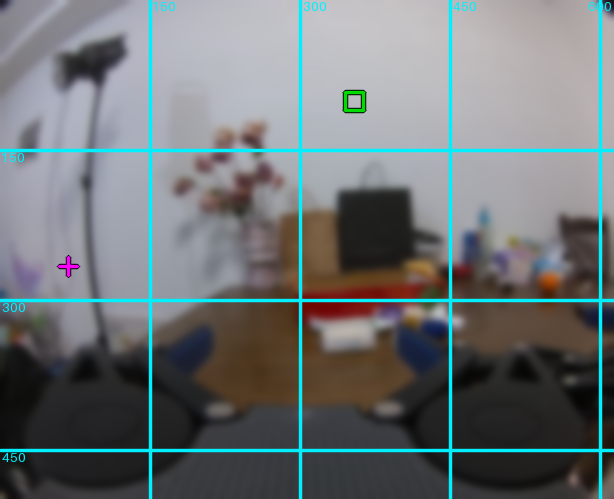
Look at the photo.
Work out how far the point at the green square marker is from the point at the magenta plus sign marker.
About 66.0 inches, straight-line.
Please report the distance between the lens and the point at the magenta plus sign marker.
Close to 47.2 inches.
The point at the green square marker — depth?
Close to 40.1 inches.
